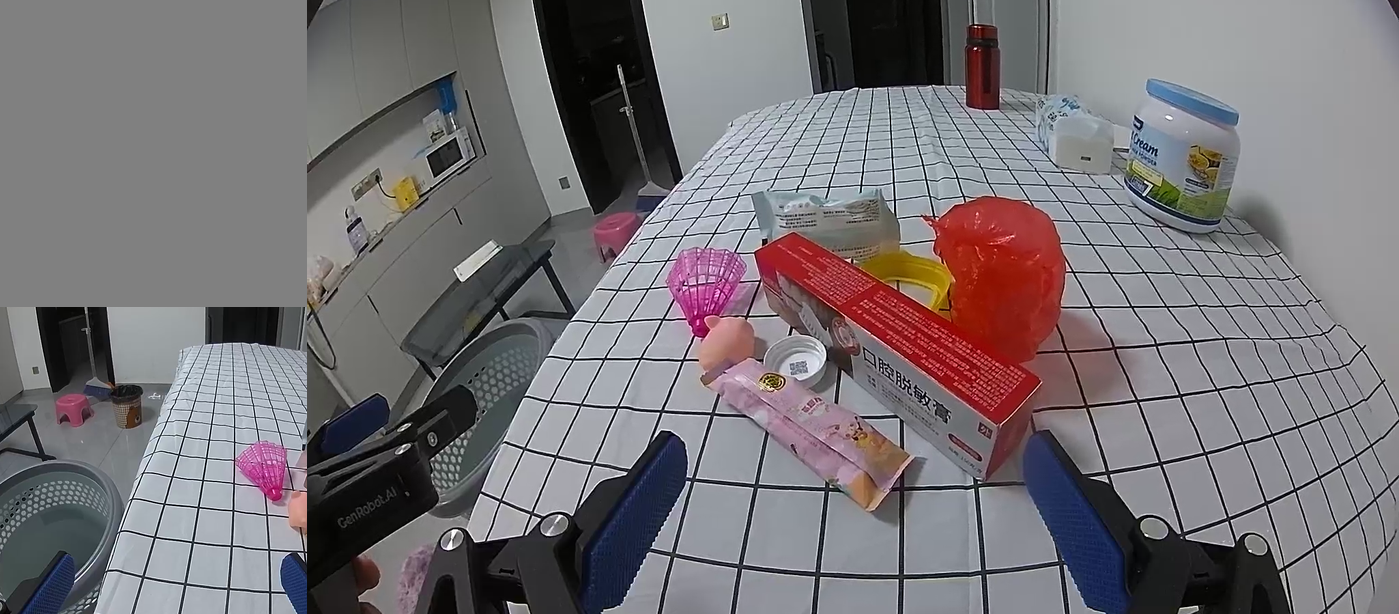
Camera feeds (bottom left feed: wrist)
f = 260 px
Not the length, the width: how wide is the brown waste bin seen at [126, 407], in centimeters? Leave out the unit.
21.2
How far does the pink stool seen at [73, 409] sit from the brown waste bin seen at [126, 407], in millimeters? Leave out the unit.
483
